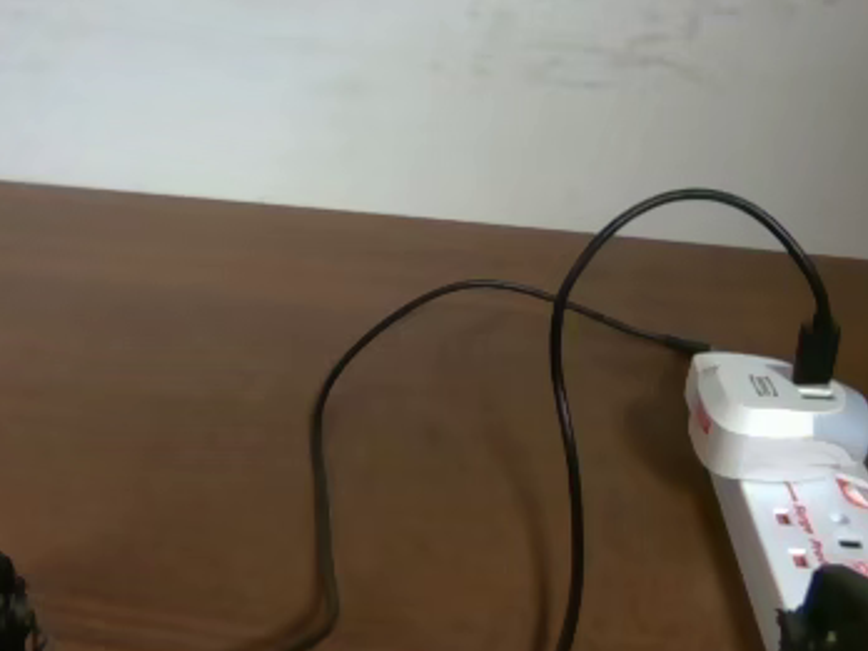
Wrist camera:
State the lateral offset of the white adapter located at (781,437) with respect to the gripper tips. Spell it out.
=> Fifteen centimetres right.
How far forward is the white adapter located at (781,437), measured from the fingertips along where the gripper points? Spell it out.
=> Twenty-one centimetres.
